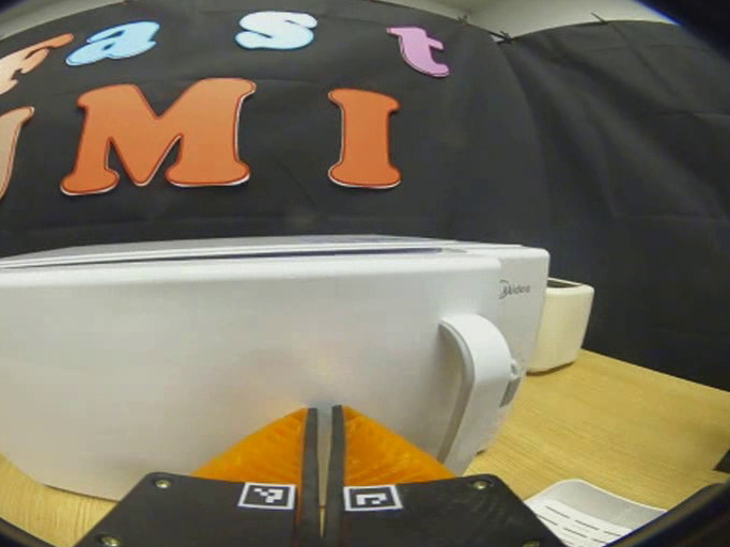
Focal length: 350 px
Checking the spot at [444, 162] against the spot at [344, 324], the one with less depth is the spot at [344, 324].
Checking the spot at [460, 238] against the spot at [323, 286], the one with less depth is the spot at [323, 286].
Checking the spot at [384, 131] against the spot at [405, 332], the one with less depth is the spot at [405, 332].
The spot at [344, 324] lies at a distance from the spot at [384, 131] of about 72.3 centimeters.
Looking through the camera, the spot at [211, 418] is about 13.1 centimeters away.
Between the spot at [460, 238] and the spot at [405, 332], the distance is 78.0 centimeters.
